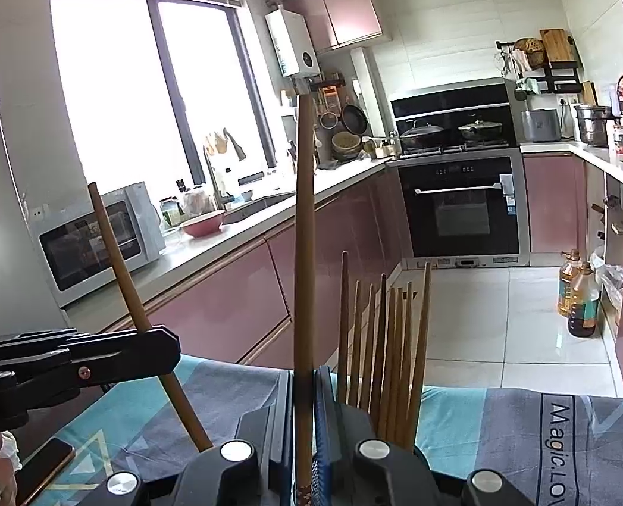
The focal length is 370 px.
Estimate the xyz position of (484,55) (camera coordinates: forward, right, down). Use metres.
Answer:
(2.257, 1.301, -1.531)

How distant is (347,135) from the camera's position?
2830 mm

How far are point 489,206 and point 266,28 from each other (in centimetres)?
200.7

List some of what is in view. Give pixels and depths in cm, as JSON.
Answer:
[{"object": "phone", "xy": [44, 466], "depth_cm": 35.3}]

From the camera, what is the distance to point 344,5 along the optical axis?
2.328 m

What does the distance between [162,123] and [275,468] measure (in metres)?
1.978

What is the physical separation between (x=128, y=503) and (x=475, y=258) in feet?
8.371

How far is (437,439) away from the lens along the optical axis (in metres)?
0.313

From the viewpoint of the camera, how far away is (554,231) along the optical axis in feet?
6.517

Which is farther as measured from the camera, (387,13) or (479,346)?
(387,13)

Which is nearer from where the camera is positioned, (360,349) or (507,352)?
(360,349)

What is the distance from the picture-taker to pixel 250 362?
1148 mm

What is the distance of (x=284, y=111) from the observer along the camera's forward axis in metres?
2.399

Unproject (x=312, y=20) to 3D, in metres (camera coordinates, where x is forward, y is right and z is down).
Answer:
(2.490, 0.019, -1.861)

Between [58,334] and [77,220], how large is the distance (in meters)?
0.865

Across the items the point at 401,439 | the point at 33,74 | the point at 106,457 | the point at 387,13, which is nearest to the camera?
the point at 401,439

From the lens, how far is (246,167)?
2.294 metres

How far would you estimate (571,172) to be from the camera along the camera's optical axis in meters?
1.794
